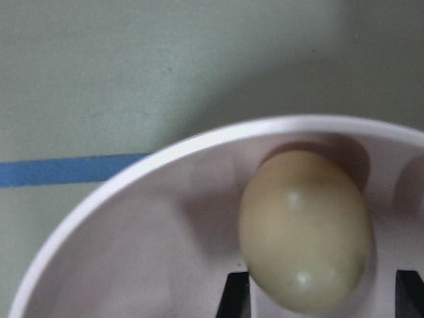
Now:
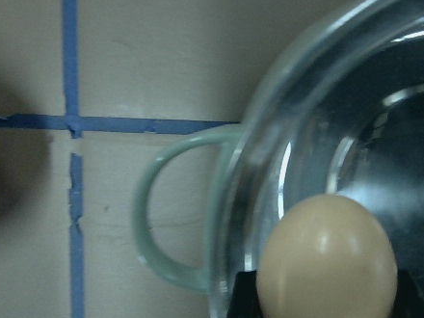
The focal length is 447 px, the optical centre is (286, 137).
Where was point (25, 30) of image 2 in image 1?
out of view
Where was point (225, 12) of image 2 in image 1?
out of view
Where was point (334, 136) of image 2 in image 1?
out of view
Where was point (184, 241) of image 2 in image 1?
out of view
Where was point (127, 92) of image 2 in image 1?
out of view
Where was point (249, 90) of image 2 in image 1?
out of view
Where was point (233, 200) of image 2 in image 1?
out of view
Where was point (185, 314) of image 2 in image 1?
out of view
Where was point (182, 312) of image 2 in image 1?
out of view
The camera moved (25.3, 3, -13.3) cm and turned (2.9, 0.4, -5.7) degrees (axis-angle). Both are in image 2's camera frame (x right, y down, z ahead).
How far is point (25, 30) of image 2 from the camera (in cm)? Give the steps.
In image 1: out of view, so can't triangulate
Depth by eye: about 29.2 cm
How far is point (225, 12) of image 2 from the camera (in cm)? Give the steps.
In image 1: out of view, so can't triangulate
Depth by eye: about 29.0 cm
